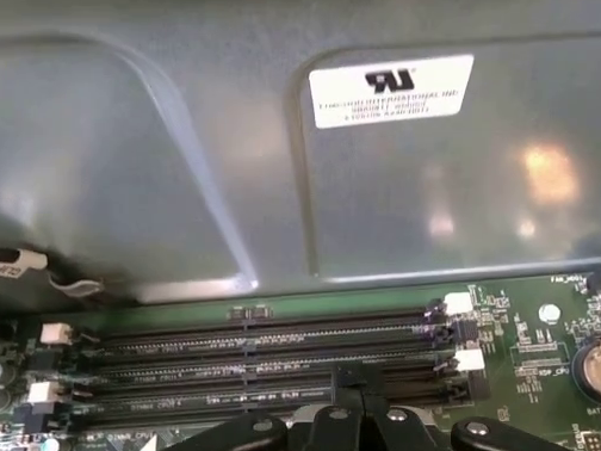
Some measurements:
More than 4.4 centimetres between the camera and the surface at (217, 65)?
yep
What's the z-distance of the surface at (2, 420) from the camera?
Its depth is about 17.5 centimetres.
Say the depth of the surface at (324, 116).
About 9.5 centimetres from the camera.
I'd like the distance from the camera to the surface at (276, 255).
Around 15.6 centimetres.
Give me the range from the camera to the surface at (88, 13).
Roughly 7.1 centimetres from the viewpoint.
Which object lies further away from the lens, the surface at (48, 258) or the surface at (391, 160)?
The surface at (48, 258) is further away.
